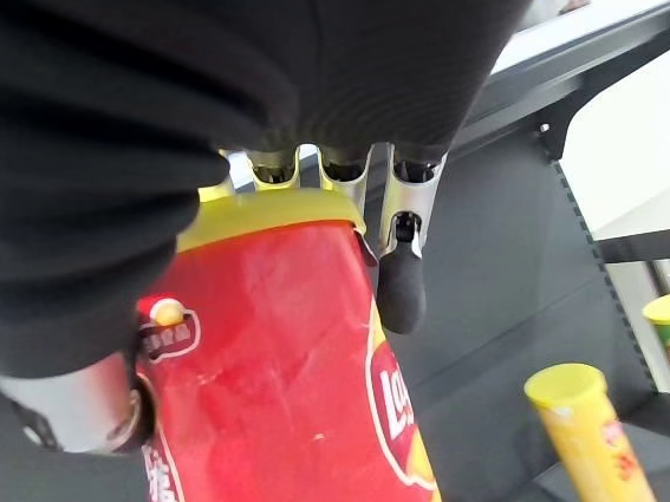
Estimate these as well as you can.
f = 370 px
Input: From the surface at column 433, row 403, how far is the surface at column 233, row 419? Reply in plain English.
Output: The real-world distance between the surface at column 433, row 403 and the surface at column 233, row 419 is approximately 47.9 cm.
Input: Where along the depth axis is the surface at column 288, row 280, counting from the camera? Reply in plain English.
Output: As far as I can tell, the surface at column 288, row 280 is 8.8 cm from the camera.
Input: Which is nearer to the camera, would you say: the surface at column 233, row 419 or the surface at column 490, row 301? Reply in plain English.
Output: Of the surface at column 233, row 419 and the surface at column 490, row 301, the lower depth value goes to the surface at column 233, row 419.
Input: Checking: how far is the surface at column 180, row 399 from the surface at column 4, row 60? Reply in plain English.
Output: The surface at column 4, row 60 lies at a distance from the surface at column 180, row 399 of about 7.0 cm.
